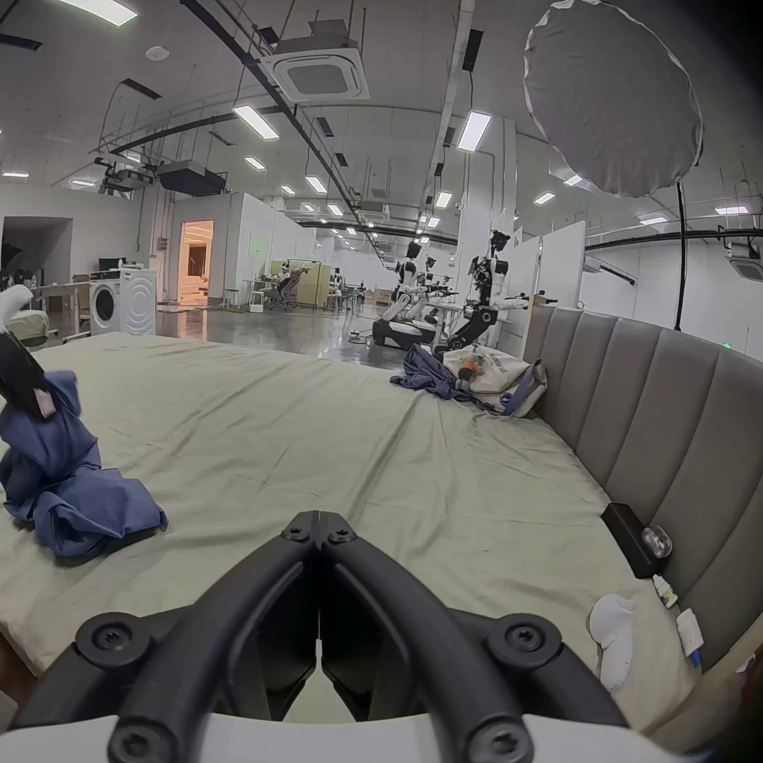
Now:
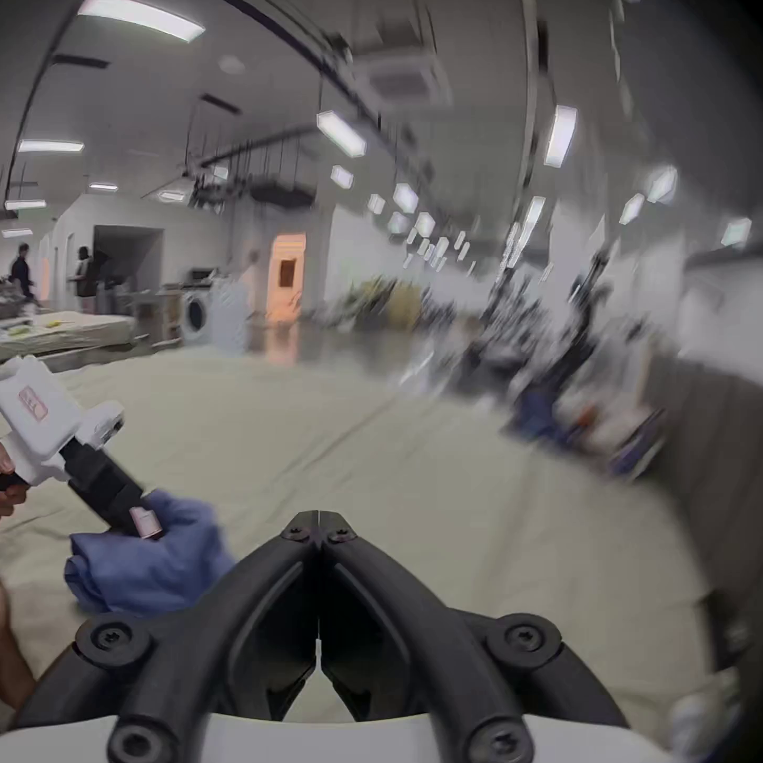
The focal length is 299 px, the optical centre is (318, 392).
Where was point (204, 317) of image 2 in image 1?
[113, 306]
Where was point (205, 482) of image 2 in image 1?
[115, 437]
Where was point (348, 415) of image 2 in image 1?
[242, 379]
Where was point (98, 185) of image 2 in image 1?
[10, 173]
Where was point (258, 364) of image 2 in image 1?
[163, 344]
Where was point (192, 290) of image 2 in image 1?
[101, 280]
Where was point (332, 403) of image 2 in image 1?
[228, 372]
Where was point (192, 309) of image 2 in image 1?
[101, 299]
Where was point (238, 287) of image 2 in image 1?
[147, 275]
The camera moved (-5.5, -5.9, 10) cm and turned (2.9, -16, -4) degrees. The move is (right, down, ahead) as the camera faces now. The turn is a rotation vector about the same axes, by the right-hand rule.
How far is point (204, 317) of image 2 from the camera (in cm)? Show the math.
Same point in image 1: (113, 306)
Lens distortion: too large to triangulate
Estimated depth ~ 303.3 cm
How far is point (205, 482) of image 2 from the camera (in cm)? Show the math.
Same point in image 1: (115, 437)
Lens distortion: too large to triangulate
Estimated depth ~ 45.1 cm
